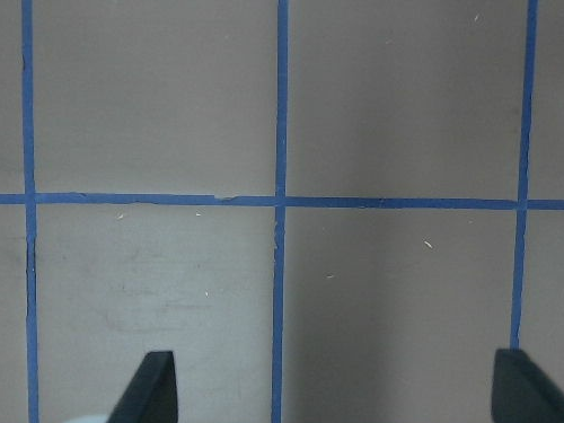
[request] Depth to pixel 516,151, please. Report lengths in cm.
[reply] approximately 51.2 centimetres
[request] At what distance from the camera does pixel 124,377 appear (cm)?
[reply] approximately 51.4 centimetres
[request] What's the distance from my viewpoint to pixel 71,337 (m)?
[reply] approximately 0.511 metres
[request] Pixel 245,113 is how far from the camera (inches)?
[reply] approximately 19.9 inches
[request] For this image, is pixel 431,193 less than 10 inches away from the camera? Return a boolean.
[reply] false
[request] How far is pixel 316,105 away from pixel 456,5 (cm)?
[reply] approximately 16.4 centimetres
